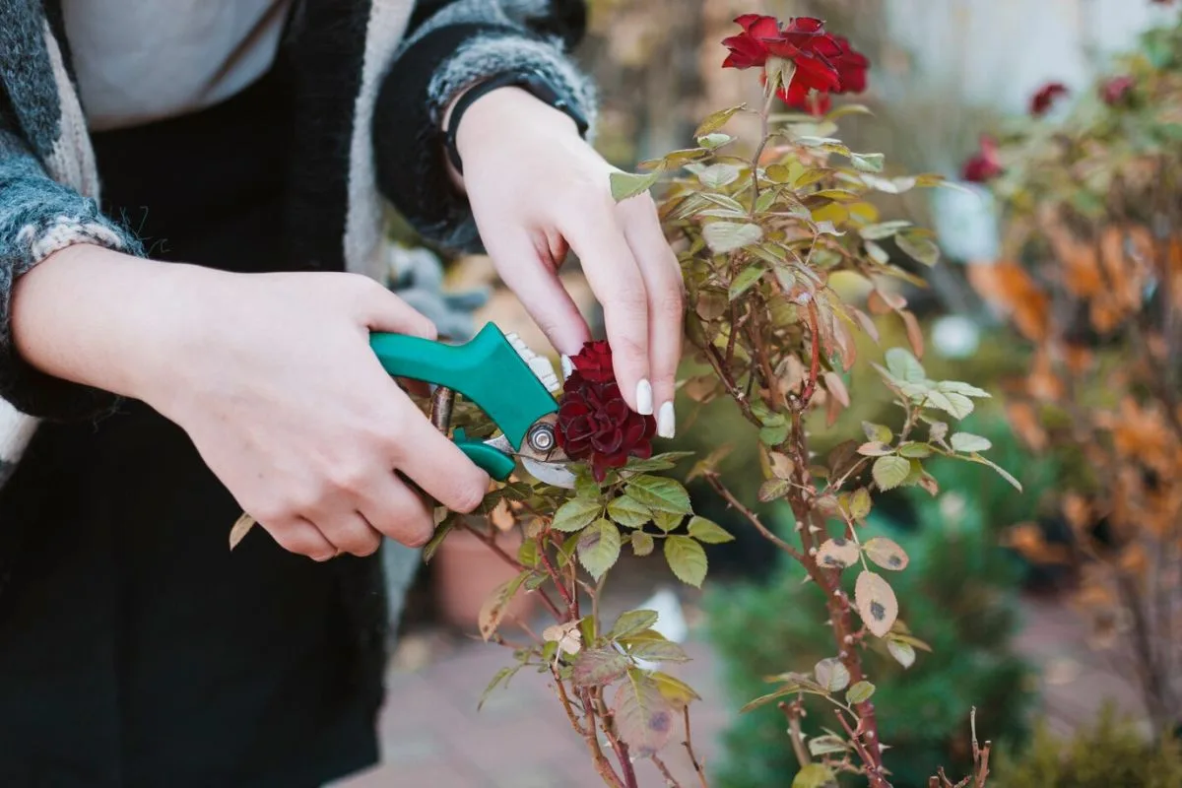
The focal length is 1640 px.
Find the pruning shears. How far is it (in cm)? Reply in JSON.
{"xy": [492, 391], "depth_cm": 79.6}
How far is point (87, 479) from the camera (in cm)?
102.9
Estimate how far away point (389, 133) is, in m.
1.023
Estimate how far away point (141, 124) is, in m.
1.025
